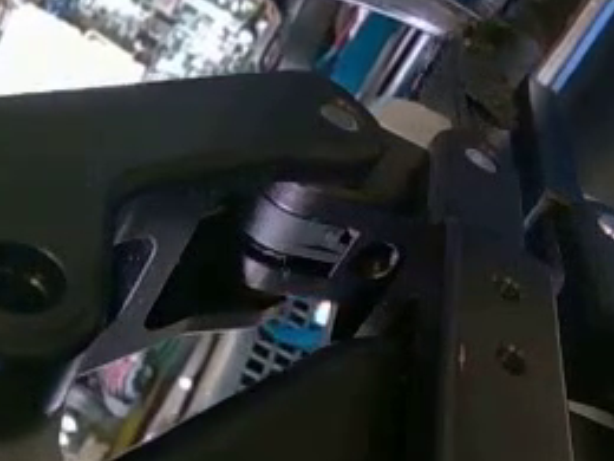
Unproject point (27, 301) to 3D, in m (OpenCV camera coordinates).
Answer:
(-0.021, 0.005, 0.075)

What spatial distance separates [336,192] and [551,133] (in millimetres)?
44

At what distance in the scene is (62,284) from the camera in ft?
0.248

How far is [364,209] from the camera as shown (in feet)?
0.348

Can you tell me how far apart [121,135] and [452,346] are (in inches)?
1.45

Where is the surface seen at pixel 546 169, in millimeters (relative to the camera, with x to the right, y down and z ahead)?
(33, -8, 124)

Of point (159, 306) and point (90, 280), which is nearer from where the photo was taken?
point (90, 280)

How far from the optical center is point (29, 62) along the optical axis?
1.046 feet

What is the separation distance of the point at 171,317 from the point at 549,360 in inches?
1.64

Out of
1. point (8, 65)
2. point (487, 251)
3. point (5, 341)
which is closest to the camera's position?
point (5, 341)

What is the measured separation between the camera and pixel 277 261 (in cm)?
10.8

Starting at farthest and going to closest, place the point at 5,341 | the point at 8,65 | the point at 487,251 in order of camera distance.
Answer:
the point at 8,65
the point at 487,251
the point at 5,341

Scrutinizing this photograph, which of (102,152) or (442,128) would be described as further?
(442,128)

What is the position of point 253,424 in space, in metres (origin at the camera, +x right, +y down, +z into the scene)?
(-0.004, 0.015, 0.077)

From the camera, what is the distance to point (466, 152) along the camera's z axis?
118mm

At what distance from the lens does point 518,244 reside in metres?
0.103

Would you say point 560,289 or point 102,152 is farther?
point 560,289

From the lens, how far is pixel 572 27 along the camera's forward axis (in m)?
0.158

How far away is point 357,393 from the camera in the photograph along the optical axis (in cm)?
8.3

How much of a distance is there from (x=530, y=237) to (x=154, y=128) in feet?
0.174

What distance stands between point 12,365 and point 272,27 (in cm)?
24.7

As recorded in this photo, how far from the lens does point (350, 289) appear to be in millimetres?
110

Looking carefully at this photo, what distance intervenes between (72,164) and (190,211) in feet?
0.048
